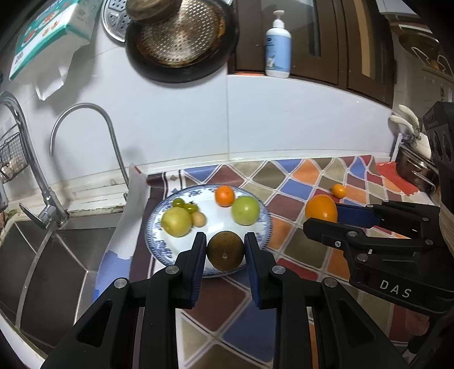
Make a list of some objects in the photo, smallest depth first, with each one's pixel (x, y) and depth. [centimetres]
blue and white plate: [165, 248]; 25.1 cm
green apple: [245, 210]; 27.6 cm
green grape: [191, 207]; 30.7 cm
green grape: [178, 202]; 31.7 cm

